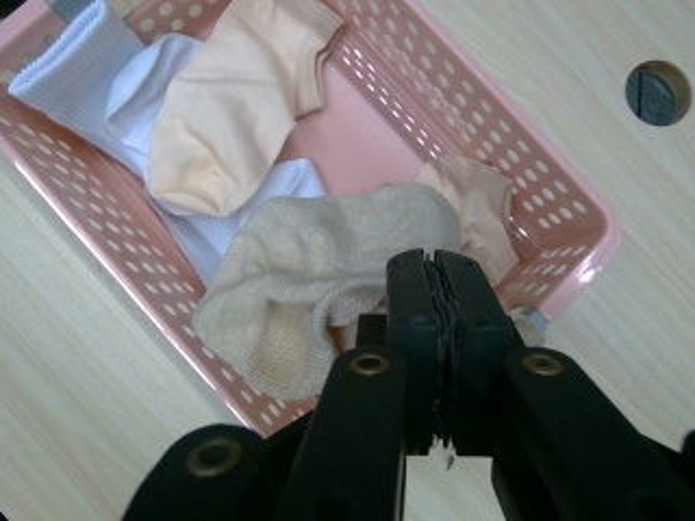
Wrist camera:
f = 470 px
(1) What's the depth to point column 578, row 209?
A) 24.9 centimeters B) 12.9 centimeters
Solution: A) 24.9 centimeters
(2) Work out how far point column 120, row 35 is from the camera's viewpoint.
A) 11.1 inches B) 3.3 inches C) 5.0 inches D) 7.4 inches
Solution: A) 11.1 inches
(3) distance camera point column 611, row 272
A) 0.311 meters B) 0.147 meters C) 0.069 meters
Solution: A) 0.311 meters
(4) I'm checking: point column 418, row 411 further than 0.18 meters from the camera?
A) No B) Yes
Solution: A) No
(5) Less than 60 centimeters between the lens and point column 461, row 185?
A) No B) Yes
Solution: B) Yes
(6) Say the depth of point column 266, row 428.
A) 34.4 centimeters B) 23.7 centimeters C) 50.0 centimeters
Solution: B) 23.7 centimeters
